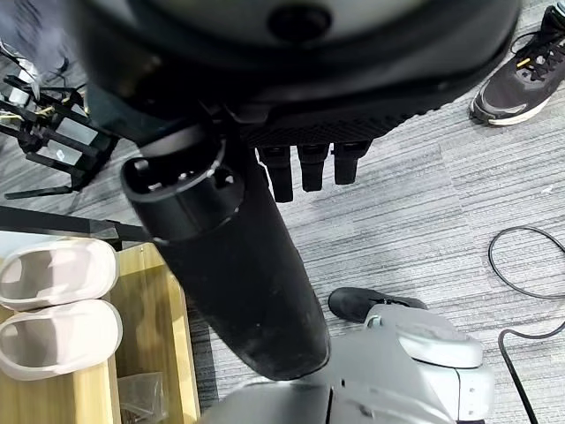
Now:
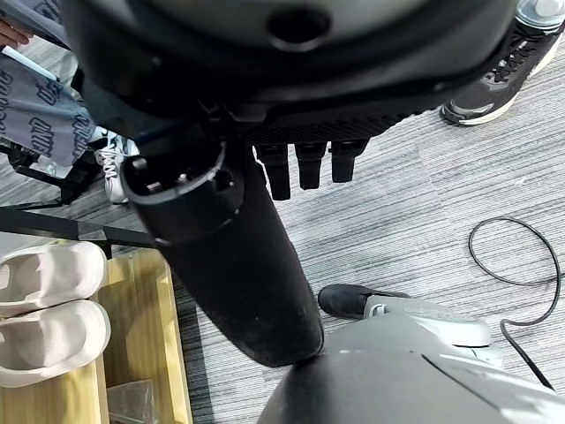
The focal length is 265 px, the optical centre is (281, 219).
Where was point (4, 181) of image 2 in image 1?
[15, 163]
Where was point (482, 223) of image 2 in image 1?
[504, 231]
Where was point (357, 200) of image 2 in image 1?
[373, 201]
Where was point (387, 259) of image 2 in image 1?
[401, 263]
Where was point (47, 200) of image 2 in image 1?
[57, 186]
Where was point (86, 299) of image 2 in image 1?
[99, 299]
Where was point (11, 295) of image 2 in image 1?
[23, 291]
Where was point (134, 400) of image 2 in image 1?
[144, 391]
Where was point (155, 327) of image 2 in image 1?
[165, 320]
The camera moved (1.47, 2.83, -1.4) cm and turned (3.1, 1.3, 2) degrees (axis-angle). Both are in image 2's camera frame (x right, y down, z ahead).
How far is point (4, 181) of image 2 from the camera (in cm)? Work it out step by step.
Same point in image 1: (15, 163)
Lens distortion: small
Corrected for the turn = (15, 163) rotated by (-3.1, -1.3, -2) degrees = (4, 186)
Shift in y = 186 − 181 = 5 px, too small to triangulate
Estimated depth ≈ 100.1 cm
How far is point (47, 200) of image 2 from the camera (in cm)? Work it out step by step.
Same point in image 1: (57, 186)
Lens distortion: small
Corrected for the turn = (57, 186) rotated by (-3.1, -1.3, -2) degrees = (47, 208)
Shift in y = 208 − 200 = 8 px, too small to triangulate
Estimated depth ≈ 88.4 cm
